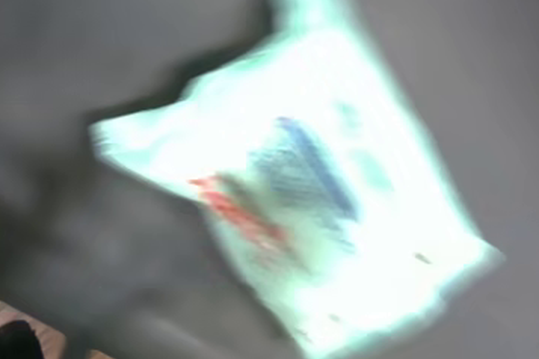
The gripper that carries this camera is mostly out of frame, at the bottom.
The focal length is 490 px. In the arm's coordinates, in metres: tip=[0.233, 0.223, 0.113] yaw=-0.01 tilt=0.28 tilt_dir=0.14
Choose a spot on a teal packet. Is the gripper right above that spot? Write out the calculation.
Teal packet: at (289, 144)
Spot straight below the gripper: (227, 178)
Gap right in the picture ≈ 0.022 m
Gap up in the picture ≈ 0.011 m
Picture right, in the arm's axes = (cos(yaw), sin(yaw)) = (cos(-0.01), sin(-0.01)) = (1.000, -0.010)
Picture up, in the arm's axes = (-sin(yaw), cos(yaw)) = (0.010, 1.000)
Move = gap right * picture right + gap up * picture up = 0.022 * (1.000, -0.010) + 0.011 * (0.010, 1.000) = (0.022, 0.011) m
New position = tip + move = (0.233, 0.223) + (0.022, 0.011) = (0.255, 0.234) m
Length of the move = sqrt(0.022^2 + 0.011^2) = 0.025 m
Lined up (within 0.02 m)? 0.025 >= 0.02, so no
